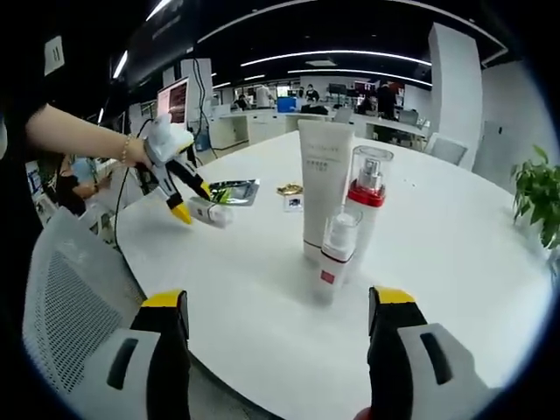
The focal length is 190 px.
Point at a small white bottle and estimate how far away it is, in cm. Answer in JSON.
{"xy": [214, 214], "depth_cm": 34.4}
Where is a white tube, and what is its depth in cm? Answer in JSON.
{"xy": [325, 142], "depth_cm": 17.3}
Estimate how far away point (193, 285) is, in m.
0.231
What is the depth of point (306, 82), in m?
4.796
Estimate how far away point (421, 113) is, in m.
3.904
